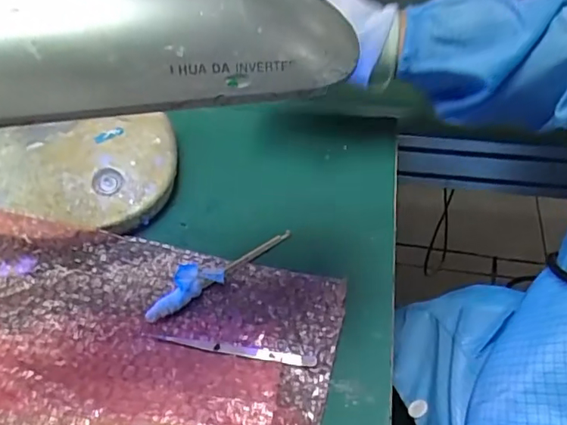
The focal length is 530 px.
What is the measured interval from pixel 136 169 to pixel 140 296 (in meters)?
0.123

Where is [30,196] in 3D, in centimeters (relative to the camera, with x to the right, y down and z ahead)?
(-23.7, -1.5, 48.6)

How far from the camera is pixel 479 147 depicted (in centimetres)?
58.2

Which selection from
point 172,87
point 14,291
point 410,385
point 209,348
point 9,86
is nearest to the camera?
point 9,86

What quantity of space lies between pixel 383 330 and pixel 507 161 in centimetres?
28.0

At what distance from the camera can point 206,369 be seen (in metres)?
0.397

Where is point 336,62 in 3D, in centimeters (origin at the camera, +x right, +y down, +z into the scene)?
(2.8, -8.1, 28.4)

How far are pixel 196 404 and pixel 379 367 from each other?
0.140 meters

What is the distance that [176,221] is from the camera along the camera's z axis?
506mm

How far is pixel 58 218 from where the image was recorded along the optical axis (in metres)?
0.473

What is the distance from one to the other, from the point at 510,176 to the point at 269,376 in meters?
0.374

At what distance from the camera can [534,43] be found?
432 millimetres

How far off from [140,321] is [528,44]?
387mm

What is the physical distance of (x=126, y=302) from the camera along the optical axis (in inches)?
17.64

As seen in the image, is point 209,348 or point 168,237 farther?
point 168,237

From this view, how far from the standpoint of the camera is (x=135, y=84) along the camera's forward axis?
0.794 ft

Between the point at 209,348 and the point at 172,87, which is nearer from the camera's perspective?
the point at 172,87

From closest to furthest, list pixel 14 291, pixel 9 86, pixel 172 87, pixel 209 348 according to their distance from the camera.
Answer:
pixel 9 86, pixel 172 87, pixel 209 348, pixel 14 291

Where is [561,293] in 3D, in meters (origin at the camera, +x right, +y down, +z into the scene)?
(0.160, 0.047, 0.310)

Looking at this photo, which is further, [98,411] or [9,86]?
[98,411]

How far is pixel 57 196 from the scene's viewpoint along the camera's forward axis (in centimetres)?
48.0

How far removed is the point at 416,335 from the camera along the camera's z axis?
0.610 meters

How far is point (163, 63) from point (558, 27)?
346 millimetres
